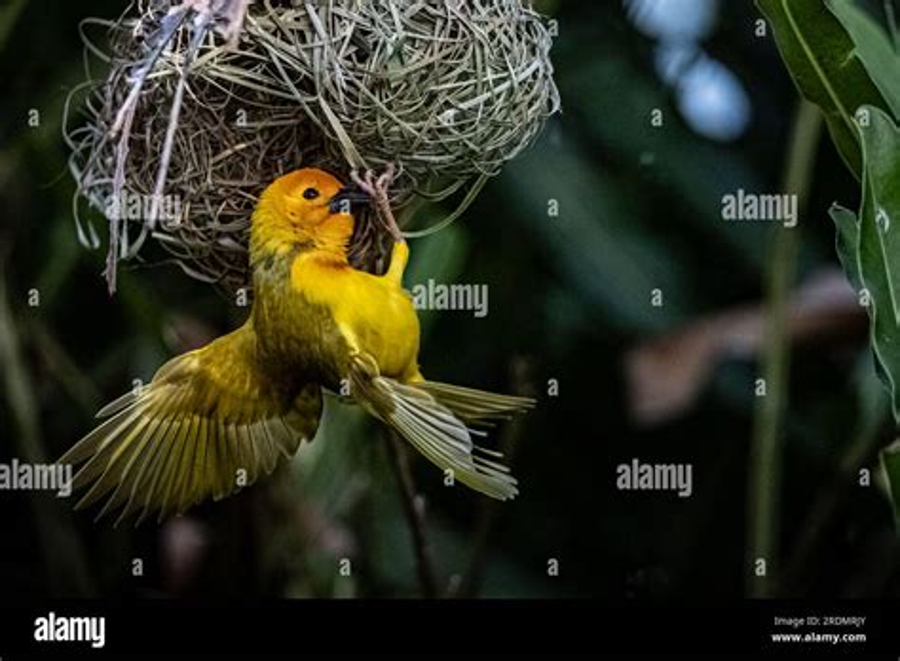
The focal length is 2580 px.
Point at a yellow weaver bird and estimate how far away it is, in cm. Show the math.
Pixel: (287, 375)
Edge pixels: (75, 477), (412, 314)
Size in pixels = sqrt((412 - 75)^2 + (477 - 314)^2) = 374 px
Real size ≈ 11.8 cm
Distance from the camera = focal length * real size / size in pixels = 2580 * 11.8 / 374 = 81.4 cm
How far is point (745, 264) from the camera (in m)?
1.032
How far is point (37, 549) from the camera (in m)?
1.007
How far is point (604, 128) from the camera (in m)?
1.040
